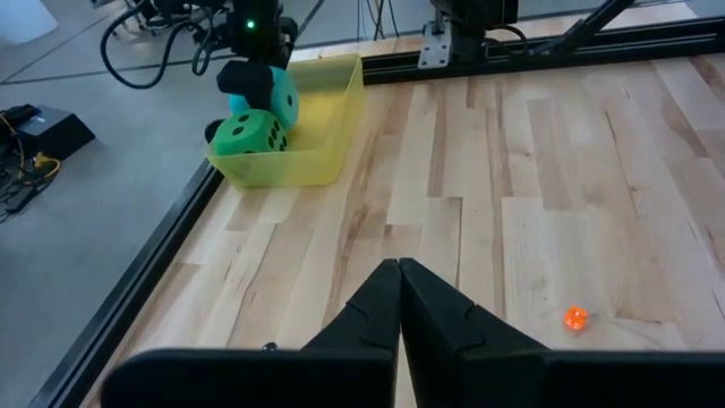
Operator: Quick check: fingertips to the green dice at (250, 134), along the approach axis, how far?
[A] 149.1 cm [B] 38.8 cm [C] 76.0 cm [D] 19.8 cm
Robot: B
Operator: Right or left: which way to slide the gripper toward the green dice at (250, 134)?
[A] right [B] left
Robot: B
